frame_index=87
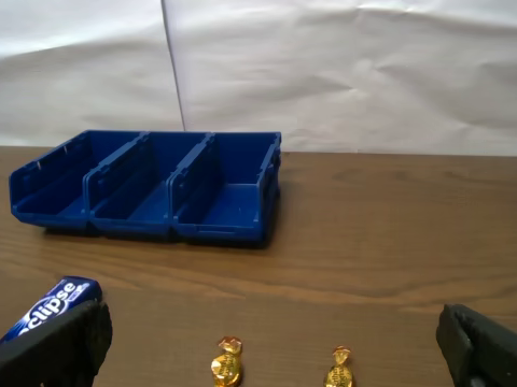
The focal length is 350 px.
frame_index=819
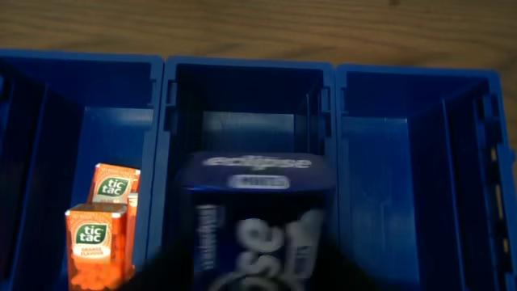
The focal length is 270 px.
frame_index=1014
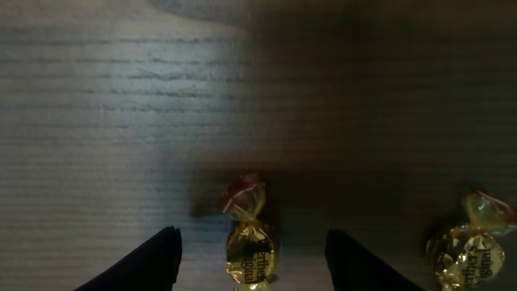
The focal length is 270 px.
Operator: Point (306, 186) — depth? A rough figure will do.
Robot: approx. 4 inches
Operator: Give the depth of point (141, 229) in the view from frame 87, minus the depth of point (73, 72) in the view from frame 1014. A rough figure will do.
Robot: 12 inches
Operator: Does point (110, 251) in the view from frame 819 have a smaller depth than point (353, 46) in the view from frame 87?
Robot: yes
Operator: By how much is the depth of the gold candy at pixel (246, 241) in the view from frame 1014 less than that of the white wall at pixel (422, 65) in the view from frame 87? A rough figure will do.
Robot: 16 inches
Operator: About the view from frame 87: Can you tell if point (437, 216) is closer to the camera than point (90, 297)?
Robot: no
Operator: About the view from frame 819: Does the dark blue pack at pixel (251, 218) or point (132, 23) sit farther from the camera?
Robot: point (132, 23)
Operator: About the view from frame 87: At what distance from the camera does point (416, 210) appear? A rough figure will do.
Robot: approx. 17 inches
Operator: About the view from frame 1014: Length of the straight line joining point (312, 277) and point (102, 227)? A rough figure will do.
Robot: approx. 4 inches
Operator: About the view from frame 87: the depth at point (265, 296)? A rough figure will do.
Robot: approx. 13 inches
